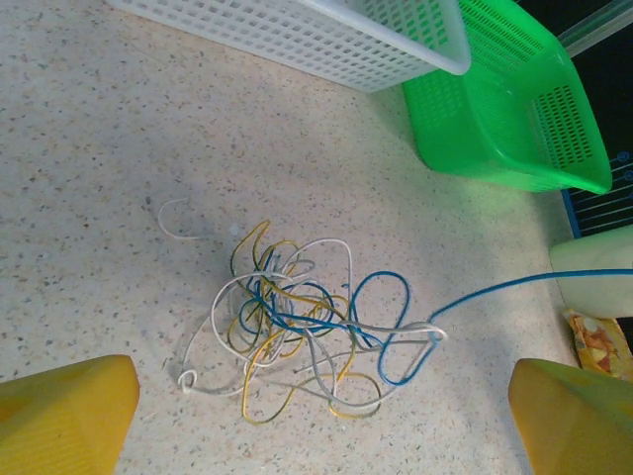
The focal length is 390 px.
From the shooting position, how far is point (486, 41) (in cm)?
56.1

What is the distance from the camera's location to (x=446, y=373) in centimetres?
38.2

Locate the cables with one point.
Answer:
[298, 328]

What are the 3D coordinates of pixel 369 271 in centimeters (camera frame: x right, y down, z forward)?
(4.9, 3.2, 36.0)

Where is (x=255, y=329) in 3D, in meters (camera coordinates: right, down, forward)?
(-0.044, 0.066, 0.278)

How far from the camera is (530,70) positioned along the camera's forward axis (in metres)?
0.632

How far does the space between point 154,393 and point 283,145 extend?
0.717 ft

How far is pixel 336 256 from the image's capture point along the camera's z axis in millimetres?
342

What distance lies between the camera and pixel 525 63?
2.045 feet

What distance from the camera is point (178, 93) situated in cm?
29.5

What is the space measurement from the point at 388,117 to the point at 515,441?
0.387 m

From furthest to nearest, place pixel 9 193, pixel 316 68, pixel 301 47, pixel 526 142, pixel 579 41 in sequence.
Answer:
pixel 579 41 → pixel 526 142 → pixel 316 68 → pixel 301 47 → pixel 9 193

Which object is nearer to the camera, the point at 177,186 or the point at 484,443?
the point at 177,186

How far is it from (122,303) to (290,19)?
0.232 meters

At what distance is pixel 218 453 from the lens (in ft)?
0.786

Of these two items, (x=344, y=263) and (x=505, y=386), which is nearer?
(x=344, y=263)

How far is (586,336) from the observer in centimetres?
53.0

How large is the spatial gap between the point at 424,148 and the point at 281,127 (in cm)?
18.7
